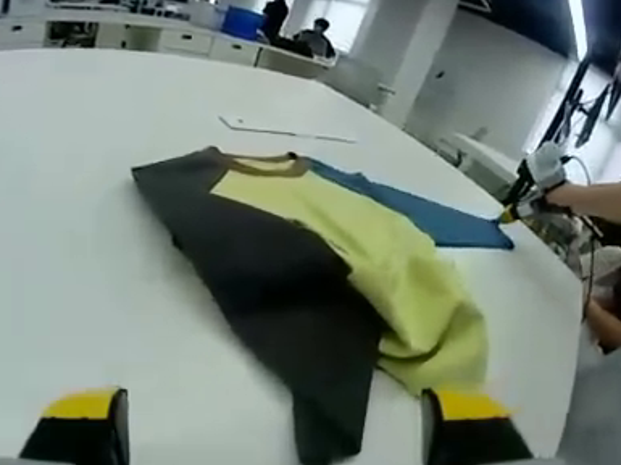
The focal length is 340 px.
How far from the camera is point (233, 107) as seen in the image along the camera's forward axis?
0.577 m

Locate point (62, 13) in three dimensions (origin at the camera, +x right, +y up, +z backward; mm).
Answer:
(-1635, 1562, -1499)

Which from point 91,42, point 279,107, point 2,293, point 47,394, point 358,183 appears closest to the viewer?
point 47,394

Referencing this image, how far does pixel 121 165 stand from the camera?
295mm

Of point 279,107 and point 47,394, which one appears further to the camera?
point 279,107

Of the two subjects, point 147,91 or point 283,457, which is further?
point 147,91

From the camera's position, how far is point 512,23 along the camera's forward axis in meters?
3.801

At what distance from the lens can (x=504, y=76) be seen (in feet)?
13.580

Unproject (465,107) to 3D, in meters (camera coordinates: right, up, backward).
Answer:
(2.435, 1.934, -4.640)

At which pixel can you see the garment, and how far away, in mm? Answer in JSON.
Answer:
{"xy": [320, 275], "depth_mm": 225}

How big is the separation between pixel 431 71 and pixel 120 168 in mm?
5710

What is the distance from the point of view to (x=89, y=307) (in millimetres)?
164

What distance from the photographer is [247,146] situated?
17.53 inches

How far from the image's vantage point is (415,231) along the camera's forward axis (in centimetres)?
41.1

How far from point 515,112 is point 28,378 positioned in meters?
5.455

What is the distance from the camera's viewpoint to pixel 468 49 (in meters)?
4.420

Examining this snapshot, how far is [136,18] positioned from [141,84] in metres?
2.209

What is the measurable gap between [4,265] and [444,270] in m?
0.333
